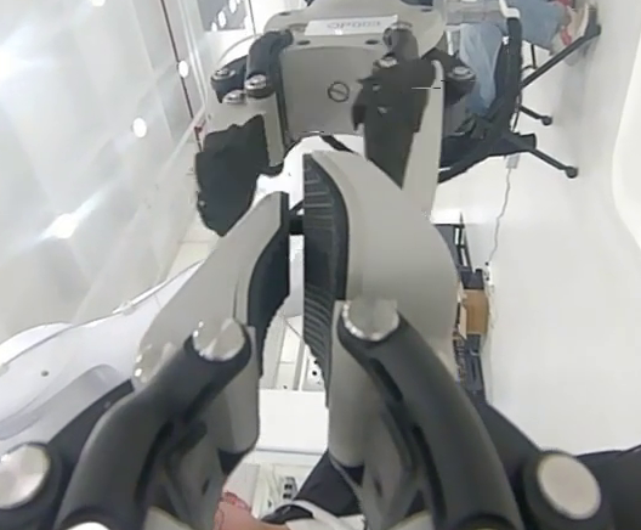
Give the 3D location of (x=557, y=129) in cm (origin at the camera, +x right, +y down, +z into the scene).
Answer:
(123.2, -73.2, 281.1)

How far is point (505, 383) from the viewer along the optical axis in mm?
4056

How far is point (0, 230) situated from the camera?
429.4 cm

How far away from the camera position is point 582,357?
8.653 feet

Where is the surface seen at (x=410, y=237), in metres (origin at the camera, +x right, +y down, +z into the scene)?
(0.016, -0.006, 0.101)

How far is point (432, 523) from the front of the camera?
71 mm

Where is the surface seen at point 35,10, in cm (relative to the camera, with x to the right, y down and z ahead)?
(-252.4, -225.8, 433.7)

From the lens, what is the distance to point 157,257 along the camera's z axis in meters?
6.258

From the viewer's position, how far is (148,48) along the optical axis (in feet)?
18.993

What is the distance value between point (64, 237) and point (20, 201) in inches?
22.39

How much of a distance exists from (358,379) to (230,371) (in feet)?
0.067

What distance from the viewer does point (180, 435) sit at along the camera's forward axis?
0.081m

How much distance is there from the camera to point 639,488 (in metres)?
0.839

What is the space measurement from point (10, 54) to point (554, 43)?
4.094 m

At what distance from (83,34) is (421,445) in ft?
18.828

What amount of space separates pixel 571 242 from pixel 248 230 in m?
2.886

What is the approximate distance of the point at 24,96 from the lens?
427.2 cm
